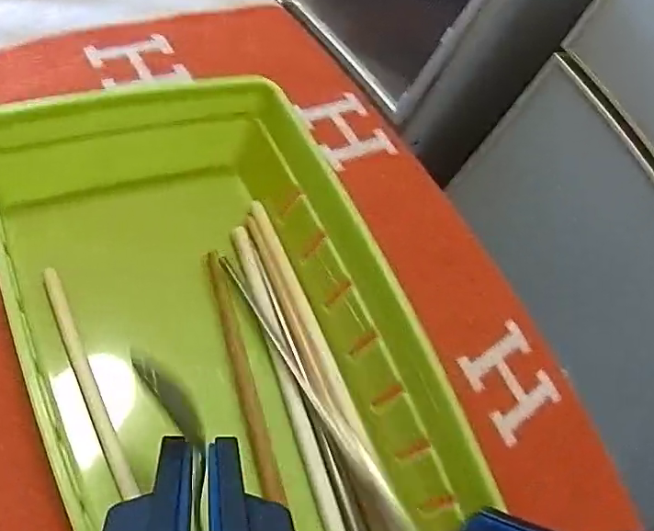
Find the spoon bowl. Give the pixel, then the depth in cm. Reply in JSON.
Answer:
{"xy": [164, 389], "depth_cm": 21.2}

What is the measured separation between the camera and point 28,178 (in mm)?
214

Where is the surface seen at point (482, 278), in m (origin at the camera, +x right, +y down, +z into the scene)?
(0.090, 0.007, 0.319)

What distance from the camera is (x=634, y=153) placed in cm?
58.6

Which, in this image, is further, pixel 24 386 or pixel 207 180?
pixel 207 180

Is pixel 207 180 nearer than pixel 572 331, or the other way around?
pixel 207 180

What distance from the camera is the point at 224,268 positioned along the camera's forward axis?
249 mm

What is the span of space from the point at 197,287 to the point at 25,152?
0.094 meters

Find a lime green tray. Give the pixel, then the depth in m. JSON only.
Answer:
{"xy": [128, 99], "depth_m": 0.220}

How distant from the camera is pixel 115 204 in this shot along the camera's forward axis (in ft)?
0.801

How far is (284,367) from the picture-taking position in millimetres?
233

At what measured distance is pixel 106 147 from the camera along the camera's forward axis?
22.8 cm

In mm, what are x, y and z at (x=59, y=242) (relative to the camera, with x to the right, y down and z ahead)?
(-113, -11, 224)

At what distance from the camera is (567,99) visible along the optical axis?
635 millimetres

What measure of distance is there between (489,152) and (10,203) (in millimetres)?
652

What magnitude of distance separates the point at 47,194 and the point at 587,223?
62.5 cm

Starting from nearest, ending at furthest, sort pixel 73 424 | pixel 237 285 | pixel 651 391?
pixel 73 424 → pixel 237 285 → pixel 651 391

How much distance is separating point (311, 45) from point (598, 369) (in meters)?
0.555

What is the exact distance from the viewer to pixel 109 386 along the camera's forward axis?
0.203 meters
